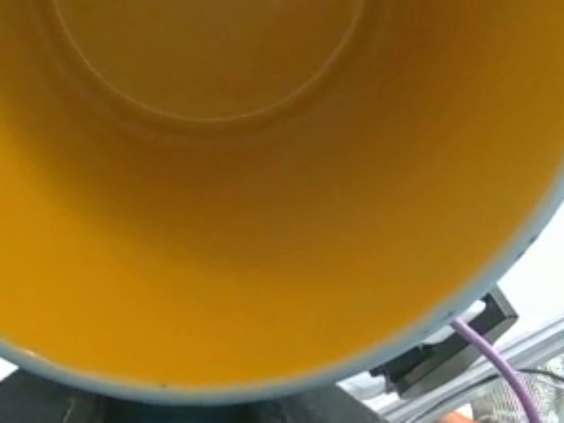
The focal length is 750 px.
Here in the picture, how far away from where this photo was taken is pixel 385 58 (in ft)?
0.42

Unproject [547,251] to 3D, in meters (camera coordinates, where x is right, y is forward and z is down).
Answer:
(0.303, 0.905, 0.046)

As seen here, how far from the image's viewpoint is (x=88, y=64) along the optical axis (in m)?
0.14

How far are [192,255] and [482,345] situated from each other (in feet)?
1.50

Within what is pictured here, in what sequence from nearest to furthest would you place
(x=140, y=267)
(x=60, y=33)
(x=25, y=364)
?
(x=25, y=364) → (x=140, y=267) → (x=60, y=33)

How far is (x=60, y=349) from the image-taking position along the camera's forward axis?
0.08 metres

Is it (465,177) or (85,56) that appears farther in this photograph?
(85,56)

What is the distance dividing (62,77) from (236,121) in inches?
1.35

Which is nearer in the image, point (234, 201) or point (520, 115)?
point (520, 115)

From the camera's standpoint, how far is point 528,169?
0.09 m

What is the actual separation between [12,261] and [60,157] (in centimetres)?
2.9

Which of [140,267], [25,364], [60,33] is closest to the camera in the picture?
[25,364]

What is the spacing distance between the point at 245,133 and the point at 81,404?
0.07 metres

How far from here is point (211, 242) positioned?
0.11 m

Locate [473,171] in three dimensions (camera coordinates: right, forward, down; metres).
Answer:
(0.024, 0.100, -0.005)

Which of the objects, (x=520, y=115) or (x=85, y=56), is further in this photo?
(x=85, y=56)

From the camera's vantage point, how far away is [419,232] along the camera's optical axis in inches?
3.95

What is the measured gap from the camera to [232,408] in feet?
0.36

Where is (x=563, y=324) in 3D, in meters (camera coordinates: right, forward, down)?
(0.319, 0.901, 0.129)

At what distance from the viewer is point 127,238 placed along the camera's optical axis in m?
0.11

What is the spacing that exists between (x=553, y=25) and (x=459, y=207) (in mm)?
24

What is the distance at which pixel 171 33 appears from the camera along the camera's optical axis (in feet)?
0.47
